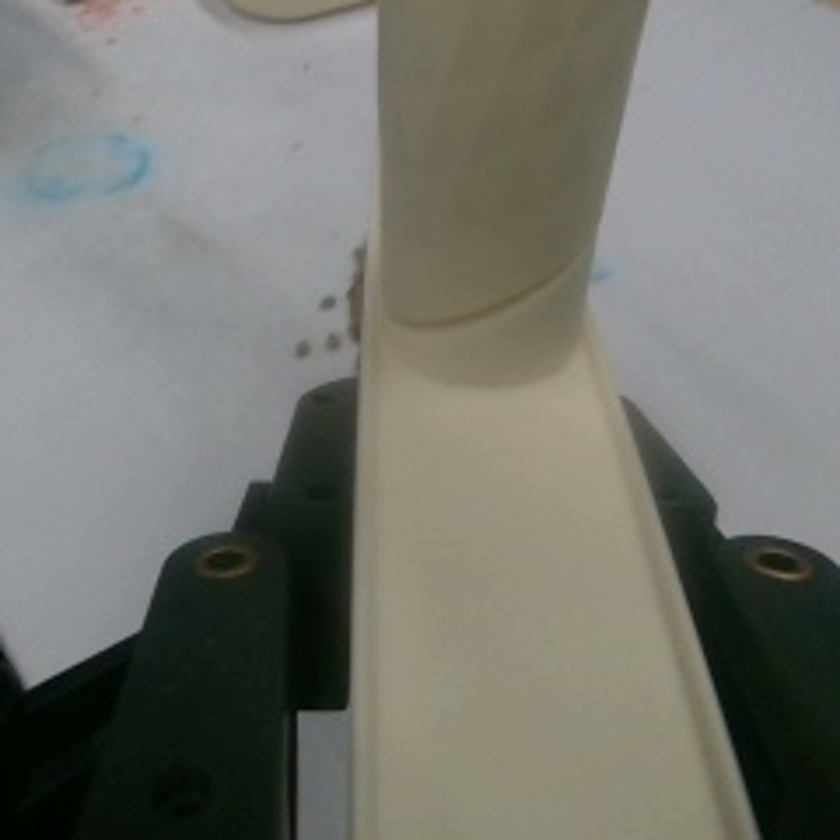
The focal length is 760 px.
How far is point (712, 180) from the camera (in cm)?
32.0
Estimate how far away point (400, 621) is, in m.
0.073
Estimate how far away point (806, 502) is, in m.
0.227
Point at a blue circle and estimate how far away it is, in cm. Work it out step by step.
Pixel: (92, 166)
Endpoints: (25, 175), (147, 159)
Span in pixels = √((147 - 25)² + (175 - 159)²) = 123 px
True span ≈ 4.8 cm
Distance from the camera = focal length · true span / span in pixels = 760 · 4.8 / 123 = 29.7 cm
